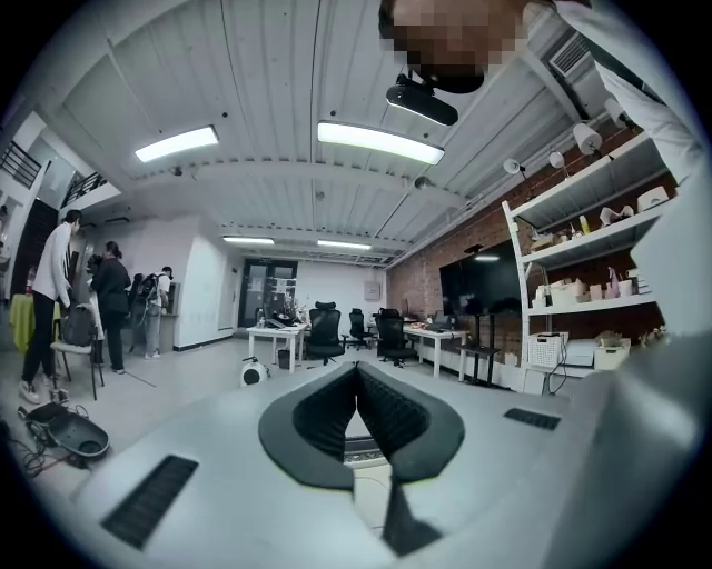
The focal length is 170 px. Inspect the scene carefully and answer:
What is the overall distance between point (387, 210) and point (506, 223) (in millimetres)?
2003

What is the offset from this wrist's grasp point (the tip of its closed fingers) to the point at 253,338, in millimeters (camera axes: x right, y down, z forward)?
(-1206, 617, 1645)

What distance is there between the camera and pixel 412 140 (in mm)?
1203

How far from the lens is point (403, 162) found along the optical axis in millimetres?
1879

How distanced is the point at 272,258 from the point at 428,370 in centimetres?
537.6

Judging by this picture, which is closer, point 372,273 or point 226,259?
point 226,259

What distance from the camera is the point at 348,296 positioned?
534.5cm

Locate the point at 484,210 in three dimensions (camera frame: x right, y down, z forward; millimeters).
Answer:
(1927, -1062, 2003)

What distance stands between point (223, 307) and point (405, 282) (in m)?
5.207

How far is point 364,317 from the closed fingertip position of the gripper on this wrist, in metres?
5.319

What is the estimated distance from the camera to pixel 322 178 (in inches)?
78.17

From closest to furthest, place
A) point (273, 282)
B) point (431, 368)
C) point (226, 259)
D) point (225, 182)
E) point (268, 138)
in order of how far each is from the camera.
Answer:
point (268, 138), point (225, 182), point (431, 368), point (226, 259), point (273, 282)

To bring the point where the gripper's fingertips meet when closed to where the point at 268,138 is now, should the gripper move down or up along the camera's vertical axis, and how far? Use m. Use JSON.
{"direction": "up", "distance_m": 1.751}

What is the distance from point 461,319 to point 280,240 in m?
4.508

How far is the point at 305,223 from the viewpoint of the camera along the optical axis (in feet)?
11.701

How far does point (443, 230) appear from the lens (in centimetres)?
282.6

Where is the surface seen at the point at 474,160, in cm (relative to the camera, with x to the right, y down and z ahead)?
(158.0, -160.4, 163.1)

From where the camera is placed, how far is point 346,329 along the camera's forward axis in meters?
5.171

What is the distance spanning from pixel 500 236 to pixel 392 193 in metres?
1.742

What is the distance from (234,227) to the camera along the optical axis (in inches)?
138.71

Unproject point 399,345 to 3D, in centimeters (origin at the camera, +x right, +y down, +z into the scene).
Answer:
(78.5, 108.9, 272.7)

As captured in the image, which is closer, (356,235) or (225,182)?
(225,182)

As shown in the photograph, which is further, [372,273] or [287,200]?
[372,273]

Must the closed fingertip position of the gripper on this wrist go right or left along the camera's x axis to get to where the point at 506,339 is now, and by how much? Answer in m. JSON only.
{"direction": "right", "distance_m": 1.841}

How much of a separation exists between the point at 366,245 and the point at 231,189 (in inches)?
116.33

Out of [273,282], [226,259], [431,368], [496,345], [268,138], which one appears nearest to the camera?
[268,138]

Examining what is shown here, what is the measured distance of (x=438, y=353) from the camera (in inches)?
77.29
